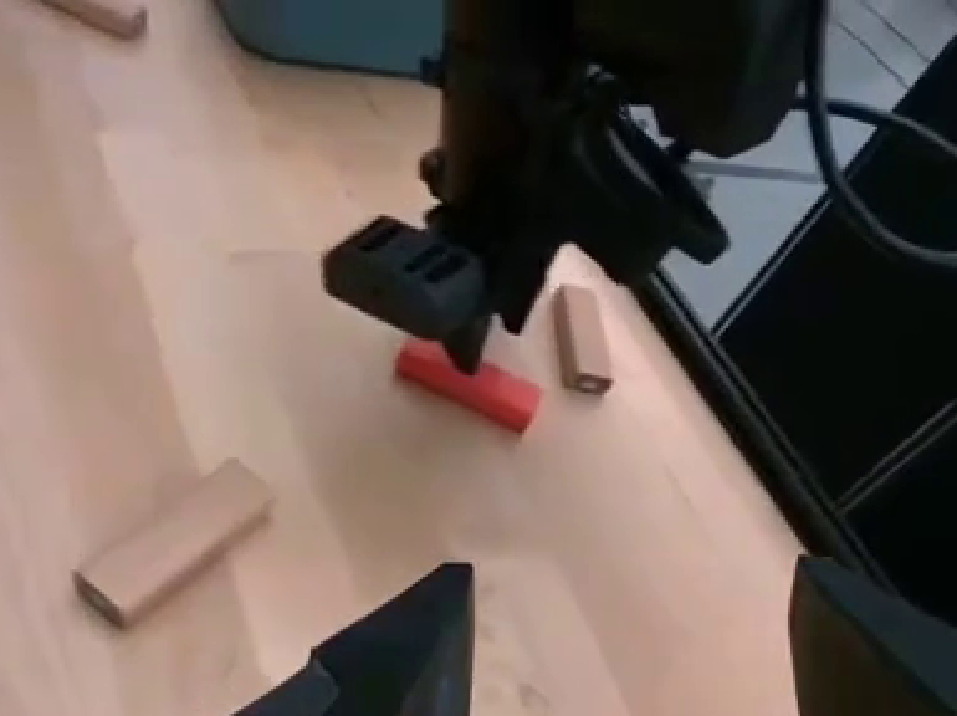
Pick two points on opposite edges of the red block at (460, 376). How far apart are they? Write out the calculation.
True span: about 7.6 cm
Edges: (401, 348), (535, 413)
Span in the image = sqrt((535 - 401)^2 + (413 - 348)^2) = 149 px
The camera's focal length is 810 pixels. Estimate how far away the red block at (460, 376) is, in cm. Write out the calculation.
Depth = focal length * true span / span in the image = 810 * 7.6 / 149 = 41.3 cm
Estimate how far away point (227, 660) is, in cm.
29.3
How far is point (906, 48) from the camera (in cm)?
429.7
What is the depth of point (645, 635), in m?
0.373
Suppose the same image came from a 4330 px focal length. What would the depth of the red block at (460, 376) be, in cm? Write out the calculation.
Depth = focal length * true span / span in the image = 4330 * 7.6 / 149 = 220.9 cm
